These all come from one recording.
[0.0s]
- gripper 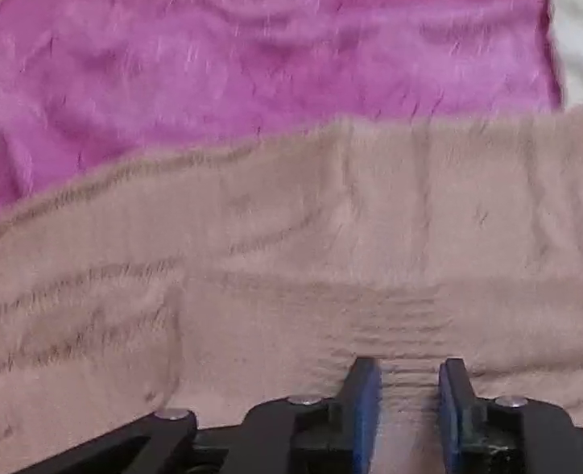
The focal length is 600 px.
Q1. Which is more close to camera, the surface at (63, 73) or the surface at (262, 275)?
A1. The surface at (262, 275).

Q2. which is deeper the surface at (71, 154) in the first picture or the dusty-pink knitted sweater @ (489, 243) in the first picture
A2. The surface at (71, 154) in the first picture.

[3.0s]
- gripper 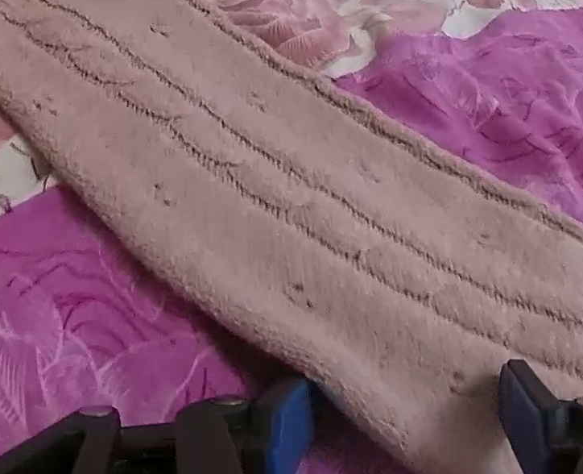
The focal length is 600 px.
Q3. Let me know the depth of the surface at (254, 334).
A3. ~15.5 cm.

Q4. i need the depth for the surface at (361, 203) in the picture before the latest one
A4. ~21.8 cm.

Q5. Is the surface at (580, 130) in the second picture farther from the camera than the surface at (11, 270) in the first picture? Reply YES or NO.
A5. YES.

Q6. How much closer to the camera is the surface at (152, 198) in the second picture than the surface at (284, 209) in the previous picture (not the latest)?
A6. 4.3 cm.

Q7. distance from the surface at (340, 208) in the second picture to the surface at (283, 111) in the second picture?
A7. ~4.9 cm.

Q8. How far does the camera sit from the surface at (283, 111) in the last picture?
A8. ~21.9 cm.

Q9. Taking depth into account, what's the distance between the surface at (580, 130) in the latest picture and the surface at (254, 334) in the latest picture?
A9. ~19.2 cm.

